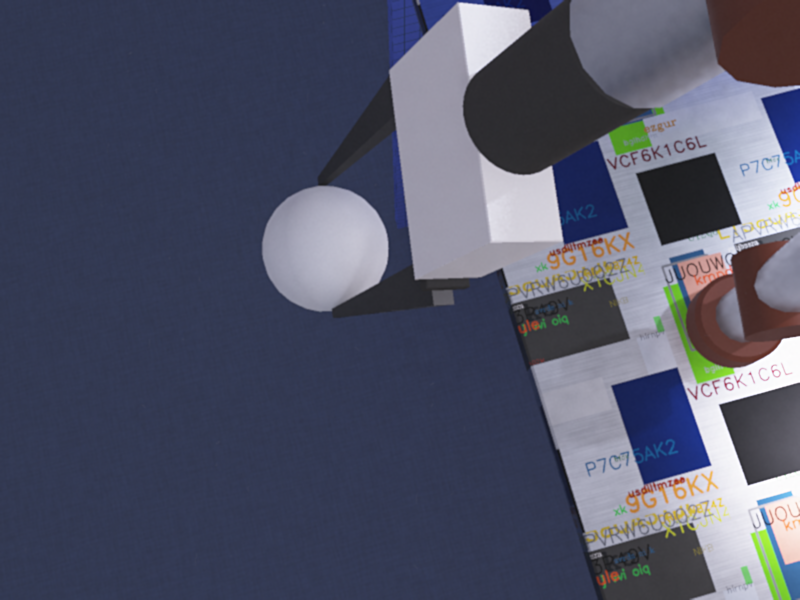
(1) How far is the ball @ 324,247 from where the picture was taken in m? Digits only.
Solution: 0.48
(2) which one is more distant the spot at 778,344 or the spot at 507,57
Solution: spot at 778,344
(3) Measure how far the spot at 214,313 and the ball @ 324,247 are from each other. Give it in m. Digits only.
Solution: 1.24
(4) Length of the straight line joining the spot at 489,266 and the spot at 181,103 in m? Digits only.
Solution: 1.51
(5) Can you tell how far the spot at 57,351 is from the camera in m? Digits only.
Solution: 1.67
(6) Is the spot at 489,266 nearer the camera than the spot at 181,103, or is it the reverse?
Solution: spot at 489,266
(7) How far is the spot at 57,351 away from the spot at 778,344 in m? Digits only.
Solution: 1.26
